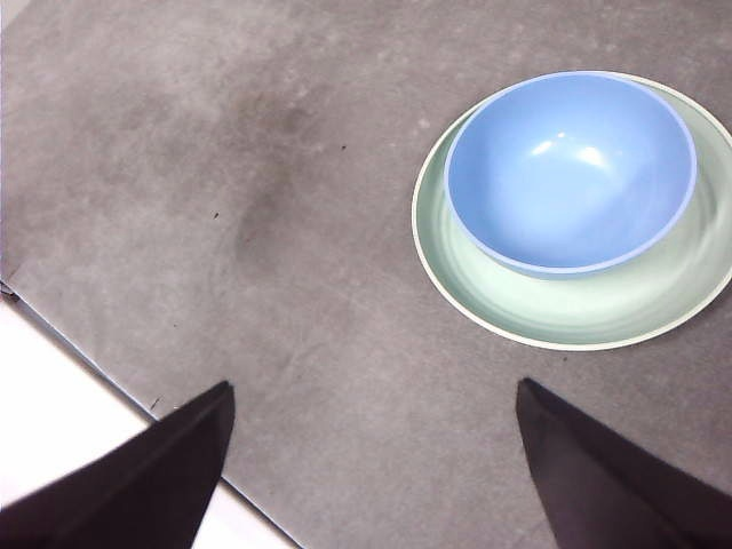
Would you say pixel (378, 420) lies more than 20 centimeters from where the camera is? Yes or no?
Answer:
Yes.
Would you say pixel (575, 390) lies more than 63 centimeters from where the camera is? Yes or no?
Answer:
No.
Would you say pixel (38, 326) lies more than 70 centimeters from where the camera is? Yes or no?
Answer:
No.
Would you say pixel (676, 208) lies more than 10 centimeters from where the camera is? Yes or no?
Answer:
Yes.
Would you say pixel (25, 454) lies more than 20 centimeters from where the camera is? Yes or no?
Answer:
Yes.
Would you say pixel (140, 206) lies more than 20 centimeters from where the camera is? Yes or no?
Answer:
Yes.
